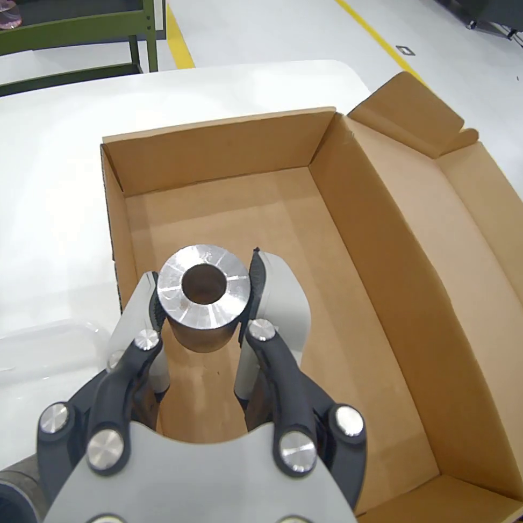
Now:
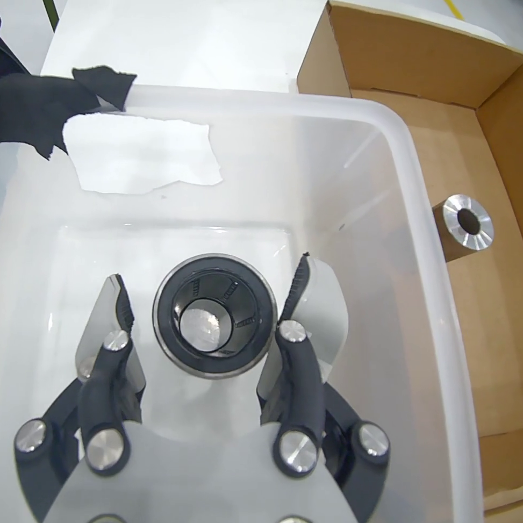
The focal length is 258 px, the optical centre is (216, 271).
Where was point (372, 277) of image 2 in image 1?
hidden
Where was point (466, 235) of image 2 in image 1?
hidden
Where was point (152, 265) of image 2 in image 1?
out of view
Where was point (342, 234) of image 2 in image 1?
hidden
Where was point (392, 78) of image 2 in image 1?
[207, 170]
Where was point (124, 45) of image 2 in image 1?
out of view
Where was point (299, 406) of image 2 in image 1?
on the gripper
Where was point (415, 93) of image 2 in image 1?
[238, 173]
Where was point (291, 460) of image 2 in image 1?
on the gripper
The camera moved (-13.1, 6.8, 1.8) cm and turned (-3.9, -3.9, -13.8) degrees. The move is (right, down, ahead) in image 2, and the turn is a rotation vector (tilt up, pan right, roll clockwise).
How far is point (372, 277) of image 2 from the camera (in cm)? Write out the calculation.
In image 1: hidden, so can't triangulate
Depth ≈ 11.5 cm
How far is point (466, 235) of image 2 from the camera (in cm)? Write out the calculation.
In image 1: hidden, so can't triangulate
Depth ≈ 14.3 cm
